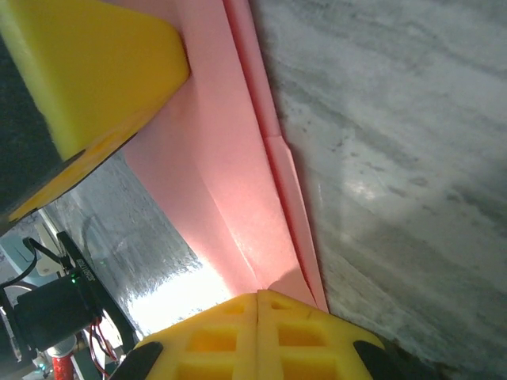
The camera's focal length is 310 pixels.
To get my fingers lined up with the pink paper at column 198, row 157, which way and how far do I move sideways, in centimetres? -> 1.8 to the left
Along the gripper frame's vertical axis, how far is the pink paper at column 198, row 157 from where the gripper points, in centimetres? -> 4.0 up
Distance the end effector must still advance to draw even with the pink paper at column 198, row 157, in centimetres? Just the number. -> 2.1
